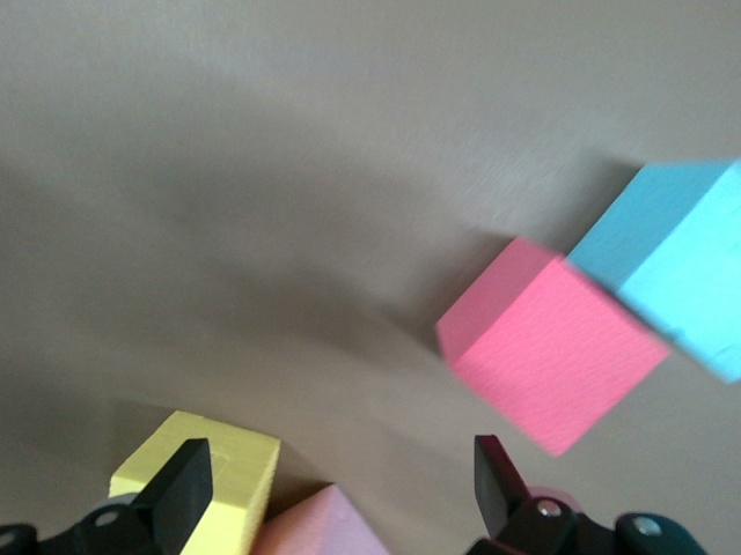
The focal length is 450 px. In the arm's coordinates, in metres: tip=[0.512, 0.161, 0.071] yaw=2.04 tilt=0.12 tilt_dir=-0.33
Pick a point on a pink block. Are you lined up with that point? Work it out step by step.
Pink block: at (322, 525)
Spot straight below the gripper: (363, 363)
Offset right in the picture: about -0.020 m
Offset up in the picture: about -0.076 m
Picture right, in the arm's axes = (cos(yaw), sin(yaw)) = (cos(2.04), sin(2.04)) = (-0.452, 0.892)
Picture up, in the arm's axes = (-sin(yaw), cos(yaw)) = (-0.892, -0.452)
Move = offset right * picture right + offset up * picture up = -0.020 * (-0.452, 0.892) + (-0.076) * (-0.892, -0.452) = (0.077, 0.017) m
Target = tip + move = (0.512, 0.161) + (0.077, 0.017) = (0.589, 0.178) m
Distance to move = sqrt(0.077^2 + 0.017^2) = 0.079 m
Lined up (within 0.02 m)? 0.079 >= 0.02, so no
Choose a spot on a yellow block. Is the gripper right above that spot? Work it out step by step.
Yellow block: at (243, 453)
Spot straight below the gripper: (363, 363)
Offset right in the picture: about -0.062 m
Offset up in the picture: about -0.043 m
Picture right, in the arm's axes = (cos(yaw), sin(yaw)) = (cos(2.04), sin(2.04)) = (-0.452, 0.892)
Picture up, in the arm's axes = (-sin(yaw), cos(yaw)) = (-0.892, -0.452)
Move = offset right * picture right + offset up * picture up = -0.062 * (-0.452, 0.892) + (-0.043) * (-0.892, -0.452) = (0.066, -0.036) m
Target = tip + move = (0.512, 0.161) + (0.066, -0.036) = (0.578, 0.125) m
Distance to move = sqrt(0.066^2 + (-0.036)^2) = 0.075 m
Lined up (within 0.02 m)? 0.075 >= 0.02, so no
